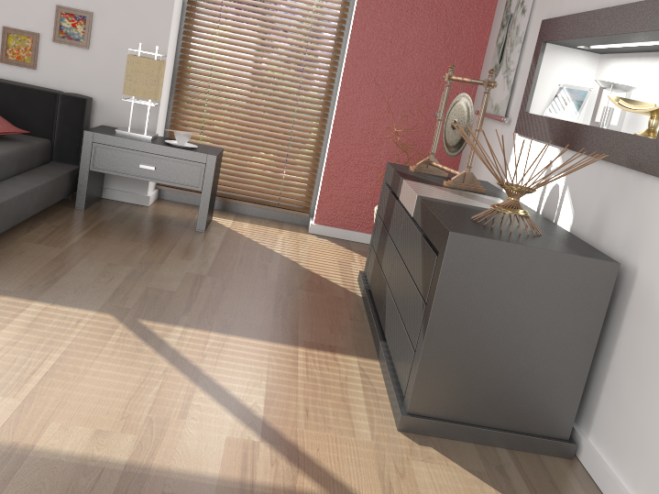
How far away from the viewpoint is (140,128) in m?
4.73

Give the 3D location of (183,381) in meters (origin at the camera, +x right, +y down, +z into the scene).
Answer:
(-0.43, 0.40, 2.41)

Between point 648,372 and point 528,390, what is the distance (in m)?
0.36

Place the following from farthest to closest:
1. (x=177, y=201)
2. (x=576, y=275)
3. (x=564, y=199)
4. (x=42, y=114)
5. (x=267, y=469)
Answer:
(x=177, y=201), (x=42, y=114), (x=564, y=199), (x=576, y=275), (x=267, y=469)

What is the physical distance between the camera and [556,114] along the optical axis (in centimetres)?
357

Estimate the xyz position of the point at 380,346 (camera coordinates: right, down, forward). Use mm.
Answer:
(187, 365, 2949)

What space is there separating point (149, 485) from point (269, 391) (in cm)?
69

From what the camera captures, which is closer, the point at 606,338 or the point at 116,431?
the point at 116,431

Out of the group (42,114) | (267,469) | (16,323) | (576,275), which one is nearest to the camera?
(267,469)

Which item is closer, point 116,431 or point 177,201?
point 116,431

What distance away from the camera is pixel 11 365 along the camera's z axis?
229 centimetres

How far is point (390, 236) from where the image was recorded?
3.38 m

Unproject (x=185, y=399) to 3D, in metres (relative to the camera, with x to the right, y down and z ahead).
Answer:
(-0.41, 0.43, 2.29)

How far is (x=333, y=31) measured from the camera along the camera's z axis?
16.2ft

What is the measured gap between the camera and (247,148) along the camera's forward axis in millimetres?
5048

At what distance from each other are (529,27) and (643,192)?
5.99 feet

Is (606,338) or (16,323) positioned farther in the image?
(16,323)

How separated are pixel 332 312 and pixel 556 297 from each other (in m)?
1.29

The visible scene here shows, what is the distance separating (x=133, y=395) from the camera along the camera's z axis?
2.25m

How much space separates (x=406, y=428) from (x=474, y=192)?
128cm

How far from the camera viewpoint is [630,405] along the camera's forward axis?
2.20 meters

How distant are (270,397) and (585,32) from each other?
6.00 ft

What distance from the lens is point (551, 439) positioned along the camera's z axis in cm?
239
